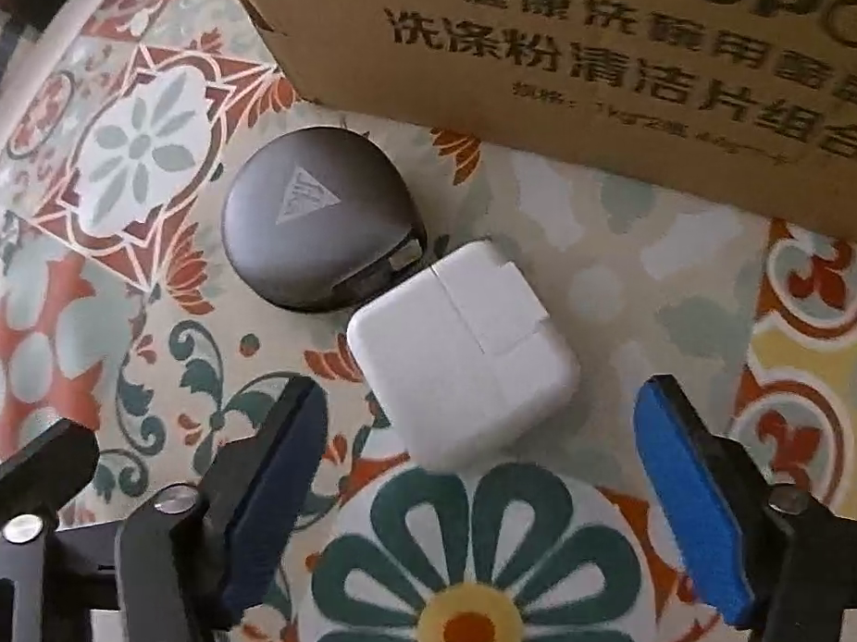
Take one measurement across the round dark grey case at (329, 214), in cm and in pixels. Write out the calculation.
Real size ≈ 5.2 cm
Edge pixels: (237, 273), (398, 171)
Apparent size = √((398 - 237)² + (273 - 171)²) = 191 px
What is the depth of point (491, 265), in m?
0.130
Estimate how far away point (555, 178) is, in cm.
16.8
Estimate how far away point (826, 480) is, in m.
0.124
